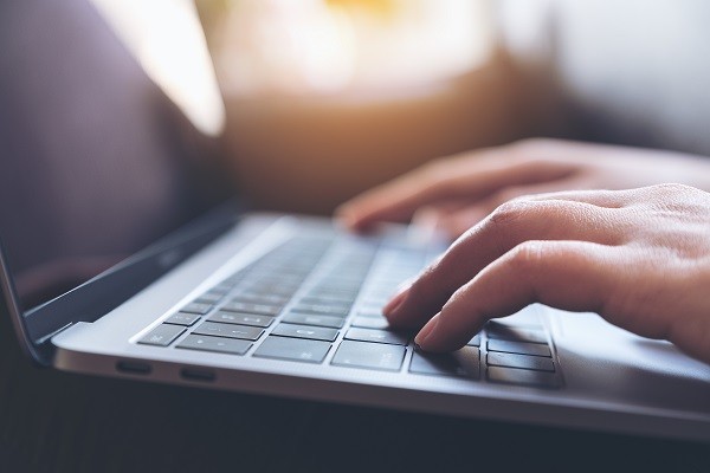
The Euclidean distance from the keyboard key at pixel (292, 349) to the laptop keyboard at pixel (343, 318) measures 1.1 inches.
